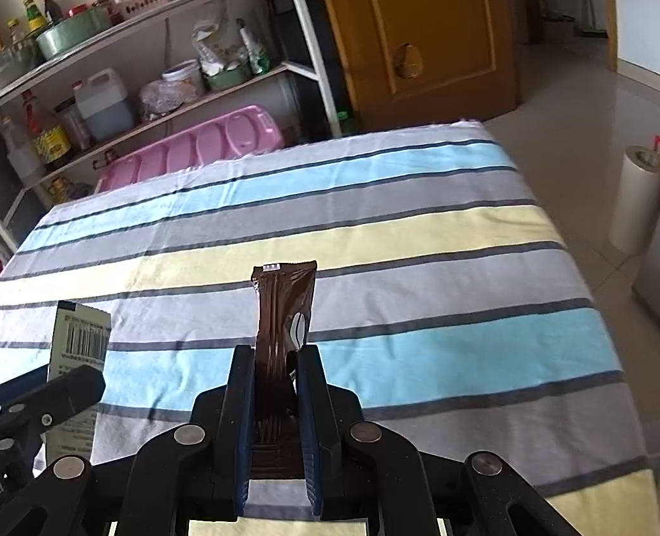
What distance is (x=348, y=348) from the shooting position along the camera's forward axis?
0.22m

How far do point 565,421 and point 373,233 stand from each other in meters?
0.18

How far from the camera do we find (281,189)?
35.5 cm

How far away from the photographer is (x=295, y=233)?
0.30 meters

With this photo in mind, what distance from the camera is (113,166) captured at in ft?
3.43

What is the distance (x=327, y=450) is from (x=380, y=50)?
1.26m

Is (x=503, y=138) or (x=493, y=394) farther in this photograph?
(x=503, y=138)

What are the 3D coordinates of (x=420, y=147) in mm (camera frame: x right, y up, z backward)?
(89, 113, -358)

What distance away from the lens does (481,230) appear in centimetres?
26.2

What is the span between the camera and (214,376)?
218 millimetres

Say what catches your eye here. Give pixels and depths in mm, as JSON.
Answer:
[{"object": "brown snack wrapper", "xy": [281, 311], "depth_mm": 131}]

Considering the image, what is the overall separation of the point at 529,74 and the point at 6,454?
2.35 m

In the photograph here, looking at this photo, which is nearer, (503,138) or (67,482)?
(67,482)

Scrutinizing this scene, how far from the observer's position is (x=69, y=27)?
2.177ft

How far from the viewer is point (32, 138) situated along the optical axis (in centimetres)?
91.5

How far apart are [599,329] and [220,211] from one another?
319 mm

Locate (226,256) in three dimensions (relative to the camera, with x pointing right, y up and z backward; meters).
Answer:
(-0.080, 0.009, -0.299)

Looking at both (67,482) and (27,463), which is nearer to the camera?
(67,482)
